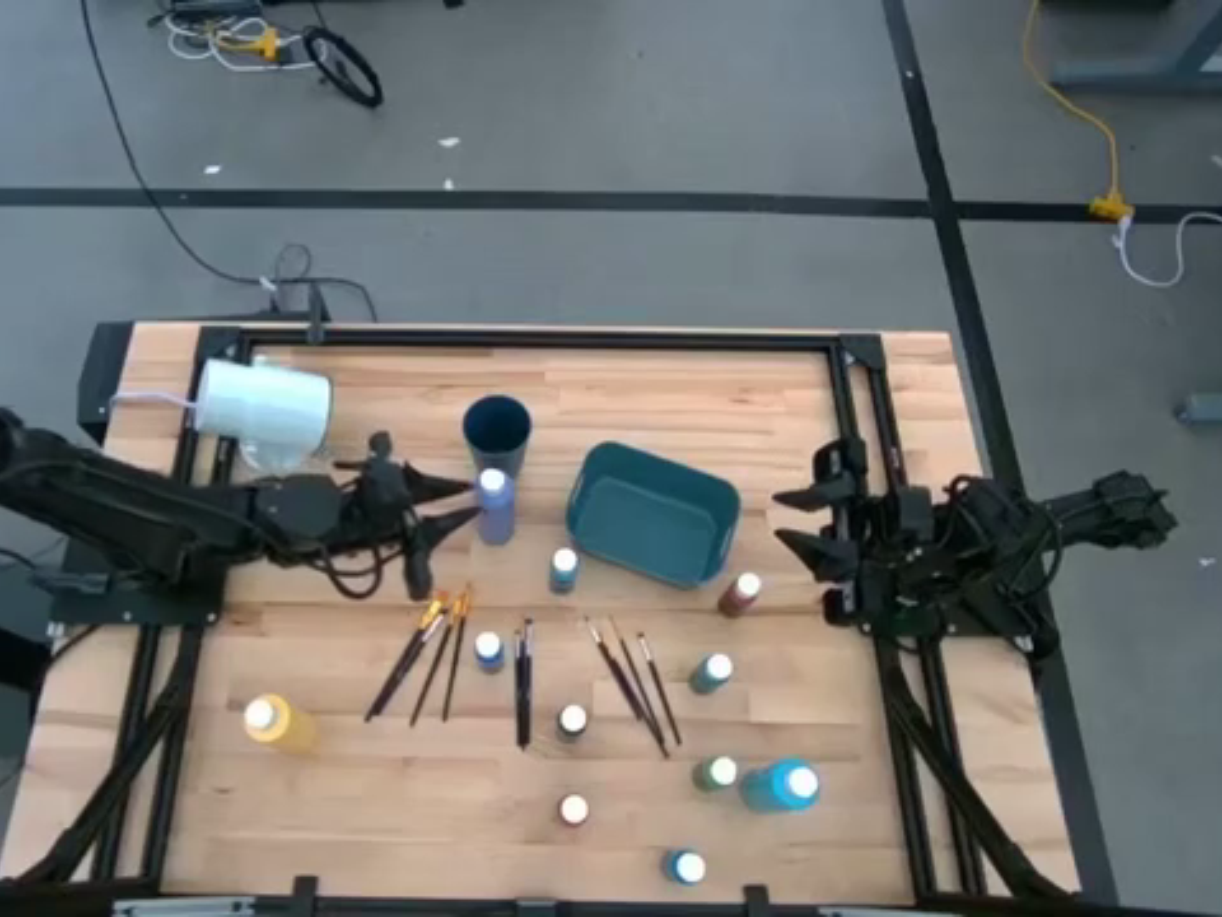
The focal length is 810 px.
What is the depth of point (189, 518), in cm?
76.5
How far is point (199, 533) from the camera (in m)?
0.771
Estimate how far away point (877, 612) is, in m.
0.750
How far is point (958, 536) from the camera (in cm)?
77.7
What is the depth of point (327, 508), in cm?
73.5
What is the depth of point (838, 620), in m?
0.776
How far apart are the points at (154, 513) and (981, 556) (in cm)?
80.5
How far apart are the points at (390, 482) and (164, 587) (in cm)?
33.7
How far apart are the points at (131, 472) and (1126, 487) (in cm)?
101.6
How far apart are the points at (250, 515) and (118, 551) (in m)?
0.192
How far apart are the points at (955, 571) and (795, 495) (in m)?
0.237
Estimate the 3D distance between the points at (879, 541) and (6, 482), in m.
0.790
